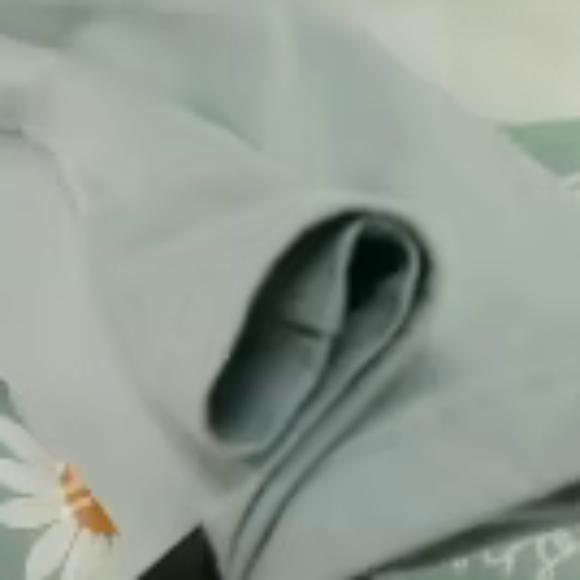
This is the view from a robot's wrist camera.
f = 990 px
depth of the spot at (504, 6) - 31 centimeters
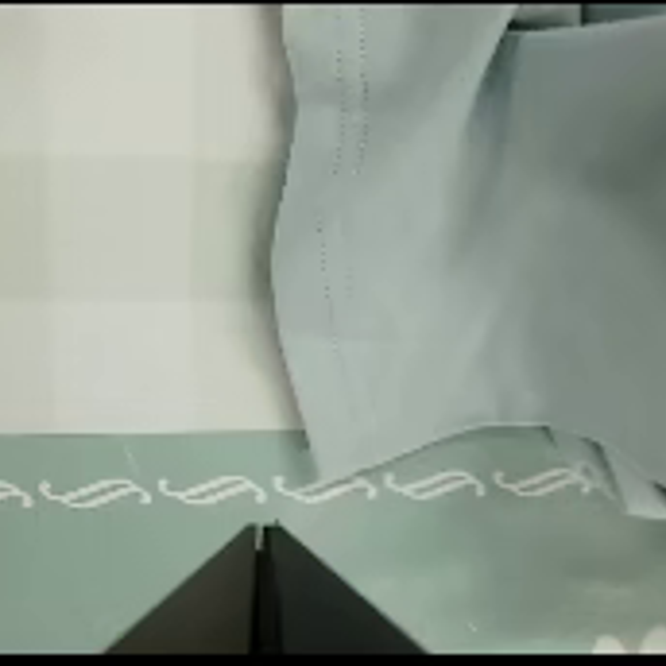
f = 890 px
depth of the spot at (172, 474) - 28 centimeters
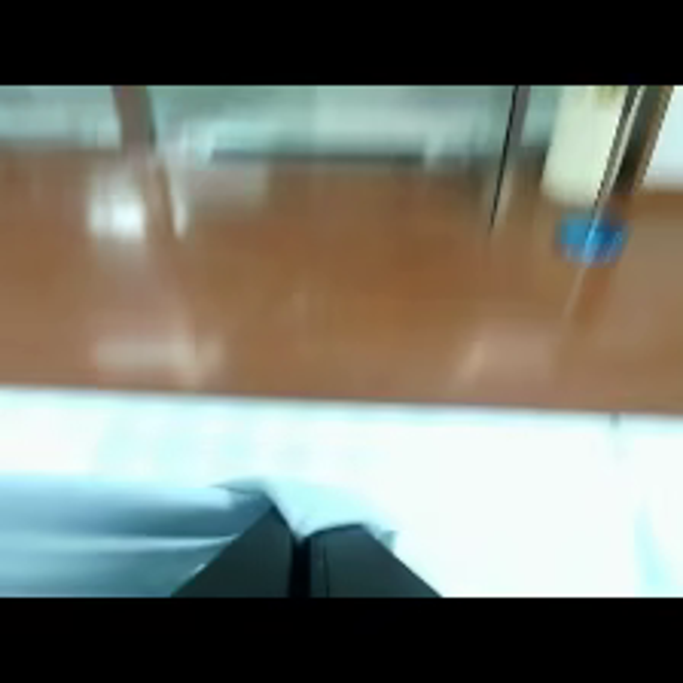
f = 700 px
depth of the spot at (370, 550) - 15 centimeters
